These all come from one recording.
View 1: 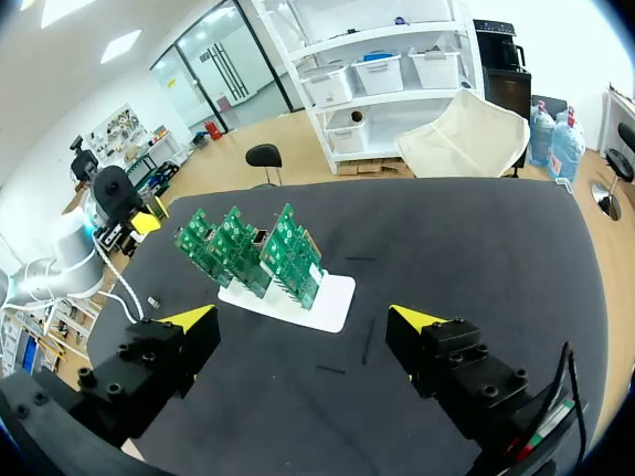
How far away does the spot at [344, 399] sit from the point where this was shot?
0.212 m
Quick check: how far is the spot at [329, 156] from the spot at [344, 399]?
1.679 m
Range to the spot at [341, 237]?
0.370 m
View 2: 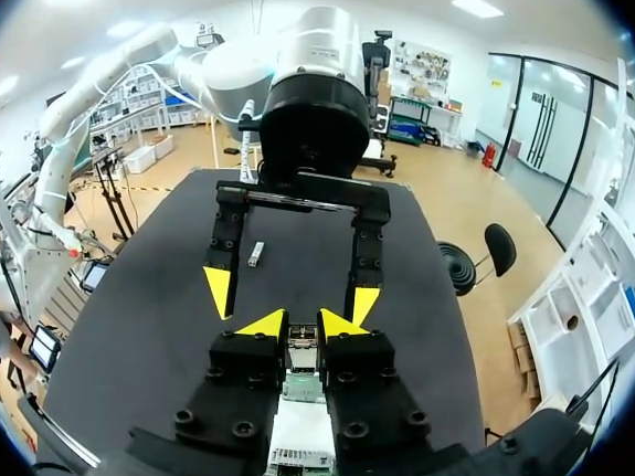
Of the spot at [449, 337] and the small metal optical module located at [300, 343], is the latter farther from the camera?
no
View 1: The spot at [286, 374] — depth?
0.255 m
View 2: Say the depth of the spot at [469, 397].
0.220 m
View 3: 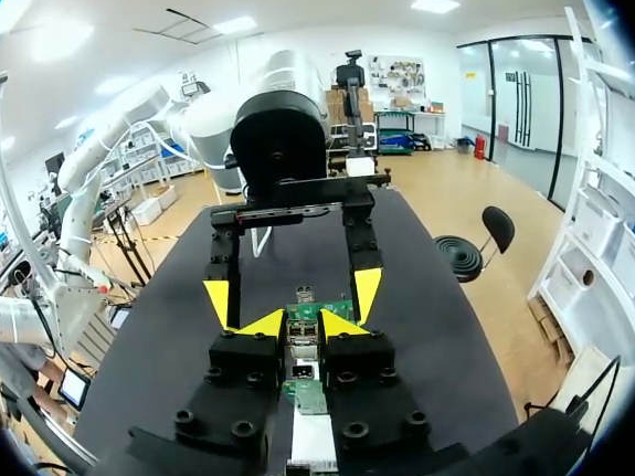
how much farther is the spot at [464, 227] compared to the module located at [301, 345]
1.666 m
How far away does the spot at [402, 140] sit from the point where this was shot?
3.603 m
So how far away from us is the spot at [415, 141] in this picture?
3.665 m
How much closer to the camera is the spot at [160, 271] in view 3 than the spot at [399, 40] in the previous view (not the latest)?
2.071 m
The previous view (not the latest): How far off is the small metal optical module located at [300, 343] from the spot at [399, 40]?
4.274 m
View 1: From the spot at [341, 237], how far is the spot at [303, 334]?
0.163 m
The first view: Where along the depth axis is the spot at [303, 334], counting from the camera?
0.286 m
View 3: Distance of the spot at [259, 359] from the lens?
0.072 m
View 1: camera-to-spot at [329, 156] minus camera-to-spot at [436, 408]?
1.520 m
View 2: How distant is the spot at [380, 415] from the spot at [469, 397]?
0.319 m
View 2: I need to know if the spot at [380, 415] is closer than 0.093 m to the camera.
yes
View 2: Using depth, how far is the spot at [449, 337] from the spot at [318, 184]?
0.319 m
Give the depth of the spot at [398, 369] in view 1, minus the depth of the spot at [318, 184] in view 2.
0.052 m
